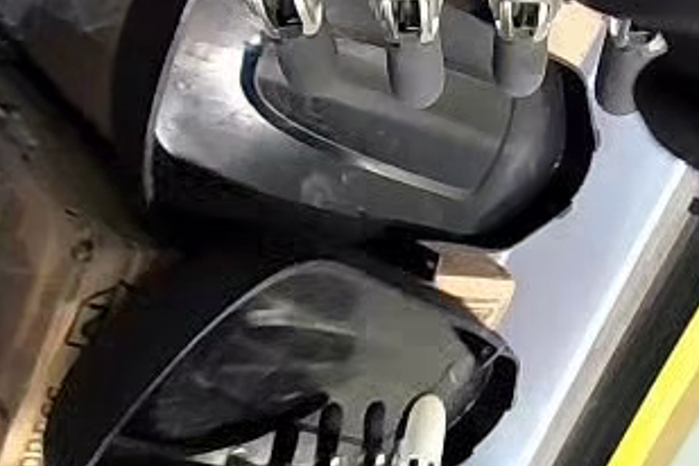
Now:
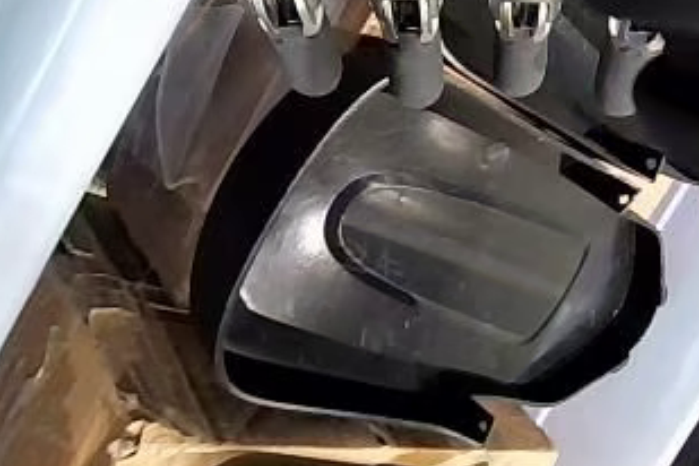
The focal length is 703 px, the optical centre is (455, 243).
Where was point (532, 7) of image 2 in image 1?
on the gripper
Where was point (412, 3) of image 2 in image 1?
on the gripper
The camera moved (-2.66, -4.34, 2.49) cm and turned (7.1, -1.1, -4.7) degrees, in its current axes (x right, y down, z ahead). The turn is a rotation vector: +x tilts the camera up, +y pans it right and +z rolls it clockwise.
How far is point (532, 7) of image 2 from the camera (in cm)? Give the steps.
Same point in image 1: it moves with the camera, so can't triangulate
Depth by eye ≈ 15.1 cm
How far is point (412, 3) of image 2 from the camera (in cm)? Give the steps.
Same point in image 1: it moves with the camera, so can't triangulate
Depth by eye ≈ 15.1 cm
